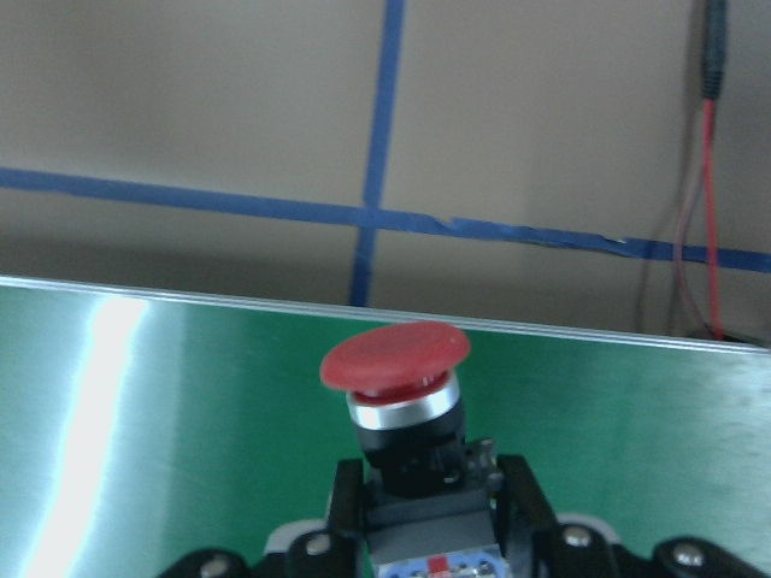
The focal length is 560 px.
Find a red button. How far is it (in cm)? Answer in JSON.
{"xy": [396, 366], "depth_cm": 13.8}
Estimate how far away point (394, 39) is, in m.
0.277
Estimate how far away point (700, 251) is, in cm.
29.2
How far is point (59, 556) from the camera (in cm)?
22.7
